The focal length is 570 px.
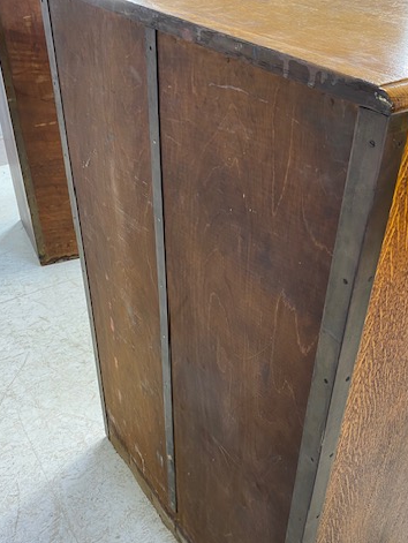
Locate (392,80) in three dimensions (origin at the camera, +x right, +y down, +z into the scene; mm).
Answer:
(193, -195, 589)

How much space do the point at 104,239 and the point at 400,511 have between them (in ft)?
3.07

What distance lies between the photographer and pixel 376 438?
3.16ft

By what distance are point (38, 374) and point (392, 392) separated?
5.38 ft

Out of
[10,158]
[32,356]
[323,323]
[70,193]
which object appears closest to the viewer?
[323,323]

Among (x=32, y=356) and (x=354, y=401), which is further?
(x=32, y=356)

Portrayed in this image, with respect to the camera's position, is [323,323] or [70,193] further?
[70,193]

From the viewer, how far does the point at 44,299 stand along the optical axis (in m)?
2.66

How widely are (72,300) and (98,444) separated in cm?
90

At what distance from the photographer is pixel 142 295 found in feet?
4.25

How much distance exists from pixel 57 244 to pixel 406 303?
7.67ft

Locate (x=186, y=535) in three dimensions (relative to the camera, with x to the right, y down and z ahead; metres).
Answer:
(-0.05, 0.74, 1.54)

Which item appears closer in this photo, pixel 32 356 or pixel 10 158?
pixel 32 356

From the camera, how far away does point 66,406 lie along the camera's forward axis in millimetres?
2078

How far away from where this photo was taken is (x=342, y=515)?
1036 mm

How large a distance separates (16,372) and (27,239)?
1071 millimetres

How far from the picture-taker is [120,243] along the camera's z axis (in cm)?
131

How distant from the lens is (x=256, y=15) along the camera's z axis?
0.89m

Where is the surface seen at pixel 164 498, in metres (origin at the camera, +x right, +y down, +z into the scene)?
(-0.12, 0.66, 1.61)

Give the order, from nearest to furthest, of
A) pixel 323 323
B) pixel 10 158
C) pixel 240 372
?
pixel 323 323 < pixel 240 372 < pixel 10 158

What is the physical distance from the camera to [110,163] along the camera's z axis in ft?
4.02

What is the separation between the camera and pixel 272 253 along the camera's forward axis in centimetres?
82

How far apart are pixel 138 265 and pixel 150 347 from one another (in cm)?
22
